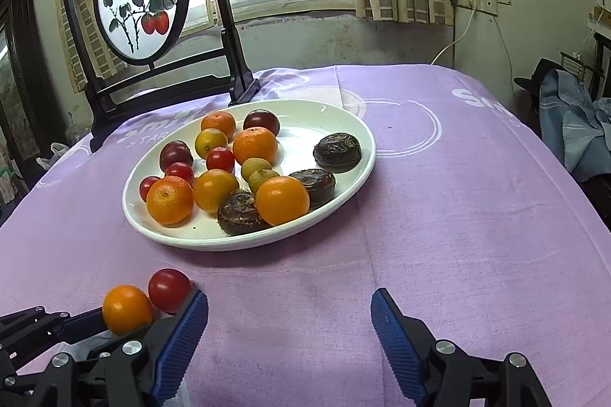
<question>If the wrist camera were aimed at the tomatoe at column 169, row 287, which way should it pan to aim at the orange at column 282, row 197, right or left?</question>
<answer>Right</answer>
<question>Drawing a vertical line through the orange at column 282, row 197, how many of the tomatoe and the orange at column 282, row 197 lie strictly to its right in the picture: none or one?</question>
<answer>None</answer>
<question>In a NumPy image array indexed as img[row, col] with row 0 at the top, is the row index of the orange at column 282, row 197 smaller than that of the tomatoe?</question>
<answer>Yes</answer>
